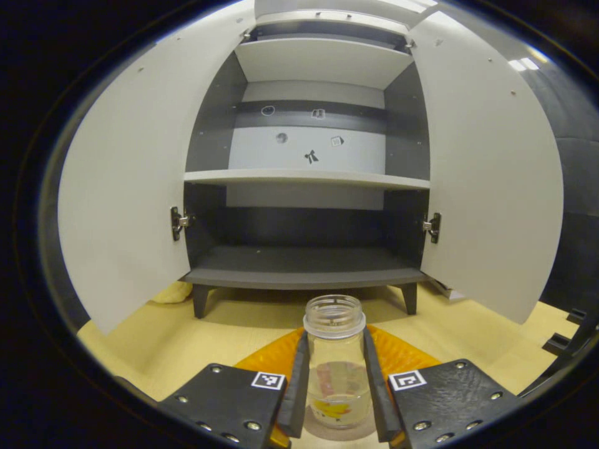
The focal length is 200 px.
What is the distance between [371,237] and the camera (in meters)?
0.636

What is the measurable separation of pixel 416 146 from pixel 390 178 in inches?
6.83

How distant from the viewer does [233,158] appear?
24.13 inches

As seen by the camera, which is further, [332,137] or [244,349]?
[332,137]

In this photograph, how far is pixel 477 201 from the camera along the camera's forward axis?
213 mm

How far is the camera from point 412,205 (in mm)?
420

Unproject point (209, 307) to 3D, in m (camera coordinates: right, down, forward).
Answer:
(-0.242, 0.235, 0.440)

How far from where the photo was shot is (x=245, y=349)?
0.304 m

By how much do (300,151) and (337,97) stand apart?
0.901ft

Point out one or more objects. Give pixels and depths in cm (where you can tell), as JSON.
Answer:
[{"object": "tall grey cabinet", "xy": [306, 268], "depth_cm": 43.1}, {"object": "pale round coaster", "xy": [337, 432]}, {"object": "small clear glass bottle", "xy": [337, 374]}]

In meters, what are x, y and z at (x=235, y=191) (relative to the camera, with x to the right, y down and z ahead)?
(-0.204, -0.117, 0.599)

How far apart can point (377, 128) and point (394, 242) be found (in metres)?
0.450

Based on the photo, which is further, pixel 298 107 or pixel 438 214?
pixel 298 107

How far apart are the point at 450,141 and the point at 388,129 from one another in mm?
356

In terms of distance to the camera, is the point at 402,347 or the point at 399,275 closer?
the point at 402,347

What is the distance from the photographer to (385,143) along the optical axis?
59.0 cm

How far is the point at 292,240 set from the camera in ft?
2.074

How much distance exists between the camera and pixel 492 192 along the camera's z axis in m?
0.179
